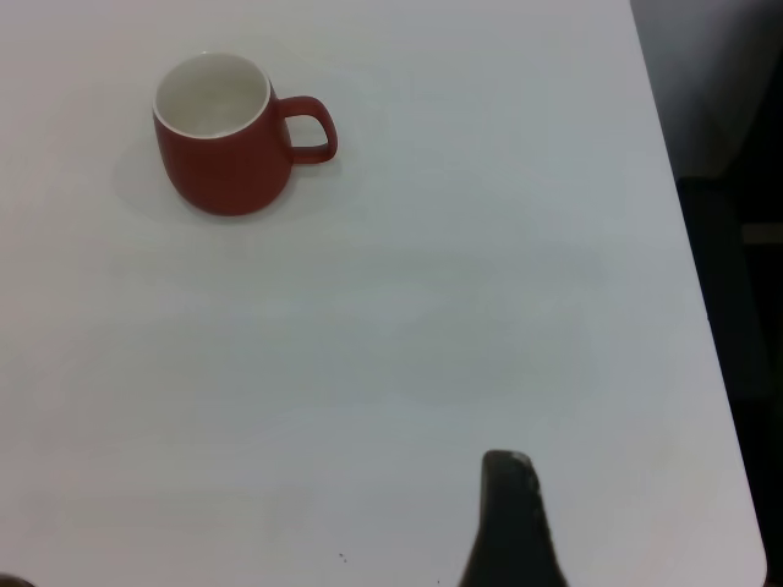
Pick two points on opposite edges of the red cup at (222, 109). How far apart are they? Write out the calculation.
Actual span ≈ 11.2 cm
Edge pixels: (187, 60), (281, 190)
Span in pixels = √((281 - 187)² + (190 - 60)²) = 160 px
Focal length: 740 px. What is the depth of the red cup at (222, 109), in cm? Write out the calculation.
Depth = focal length · actual span / span in pixels = 740 · 11.2 / 160 = 51.8 cm
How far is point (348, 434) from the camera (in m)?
0.473
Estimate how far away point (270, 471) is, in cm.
46.2
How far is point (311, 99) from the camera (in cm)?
53.7
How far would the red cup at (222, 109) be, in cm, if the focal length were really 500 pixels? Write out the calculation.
Depth = focal length · actual span / span in pixels = 500 · 11.2 / 160 = 35.0 cm
